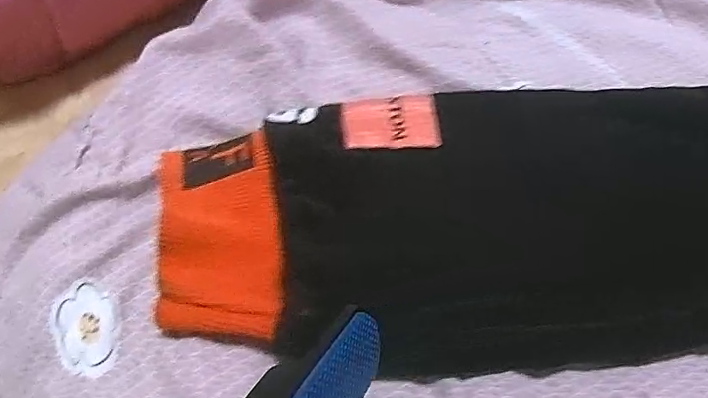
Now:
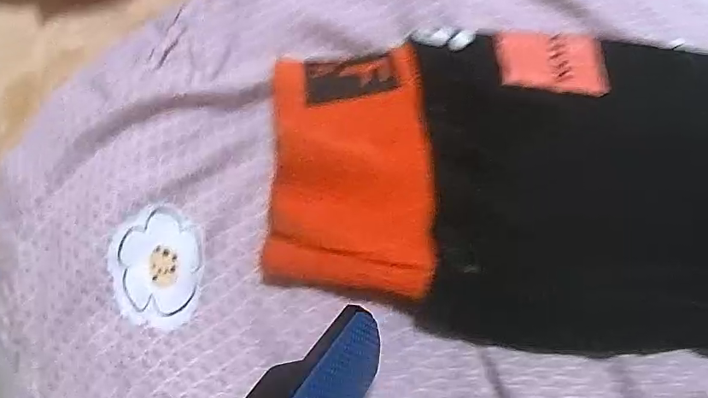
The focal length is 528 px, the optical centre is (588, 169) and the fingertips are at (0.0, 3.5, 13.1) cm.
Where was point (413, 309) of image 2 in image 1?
[270, 349]
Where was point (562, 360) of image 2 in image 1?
[390, 386]
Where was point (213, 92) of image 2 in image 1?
[117, 185]
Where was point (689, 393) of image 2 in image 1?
out of view
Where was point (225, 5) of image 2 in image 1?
[123, 109]
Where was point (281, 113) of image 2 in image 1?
[165, 197]
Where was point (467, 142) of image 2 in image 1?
[313, 205]
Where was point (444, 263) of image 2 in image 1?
[288, 309]
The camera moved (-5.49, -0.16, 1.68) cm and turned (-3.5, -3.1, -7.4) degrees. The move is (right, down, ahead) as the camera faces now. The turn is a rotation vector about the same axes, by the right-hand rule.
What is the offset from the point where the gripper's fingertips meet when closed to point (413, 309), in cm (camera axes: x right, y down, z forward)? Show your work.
Match in image 1: (270, 349)
Lens distortion: too large to triangulate
Estimated depth: about 13.7 cm
Right of the camera: about -4.8 cm
Down from the camera: about 3.9 cm
From the fingertips = (right, down, depth) - fingertips = (-4.8, 3.9, 13.7) - (0.0, 3.5, 13.1) = (-4.8, 0.4, 0.6) cm
Between the fingers? maybe
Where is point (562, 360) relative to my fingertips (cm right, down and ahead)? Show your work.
Match in image 1: (390, 386)
Lens distortion: too large to triangulate
Estimated depth: about 14.1 cm
Right of the camera: about -0.7 cm
Down from the camera: about 5.4 cm
From the fingertips = (right, down, depth) - fingertips = (-0.7, 5.4, 14.1) - (0.0, 3.5, 13.1) = (-0.7, 1.9, 1.0) cm
Between the fingers? no
